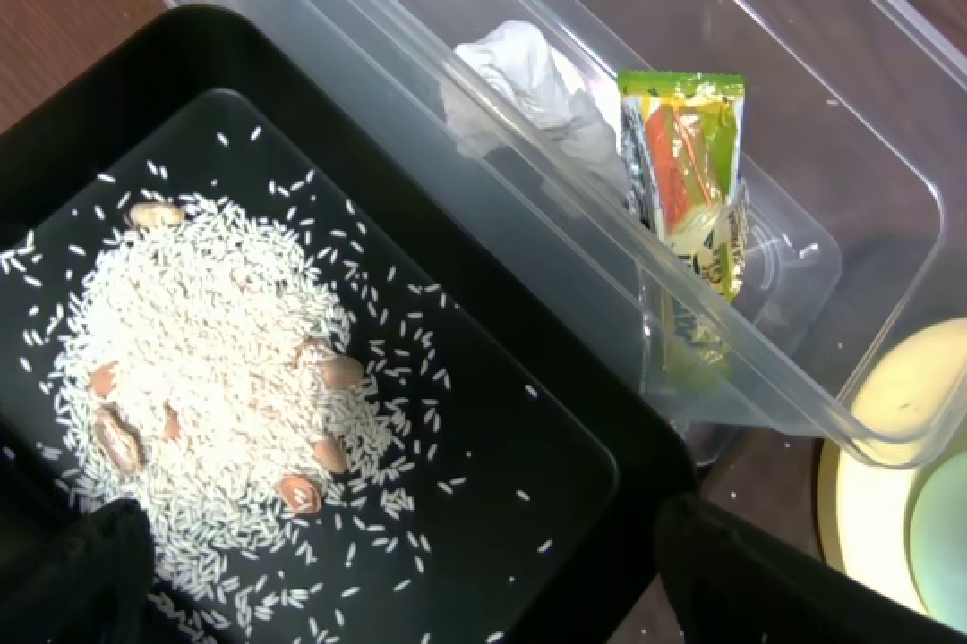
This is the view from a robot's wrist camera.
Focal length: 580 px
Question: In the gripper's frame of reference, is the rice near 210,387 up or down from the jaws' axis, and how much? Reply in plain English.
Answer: For the arm to point straight at the rice near 210,387, its up/down shift in the gripper frame is 0.05 m down.

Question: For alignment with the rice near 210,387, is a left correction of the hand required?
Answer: yes

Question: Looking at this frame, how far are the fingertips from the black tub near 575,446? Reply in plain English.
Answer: The distance separating the black tub near 575,446 from the fingertips is 0.17 m.

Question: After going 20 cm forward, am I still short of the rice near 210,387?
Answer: no

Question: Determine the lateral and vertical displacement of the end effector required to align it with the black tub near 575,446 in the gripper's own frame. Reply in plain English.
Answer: The sideways and vertical offset from the gripper's axis to the black tub near 575,446 is 0.08 m right and 0.08 m down.

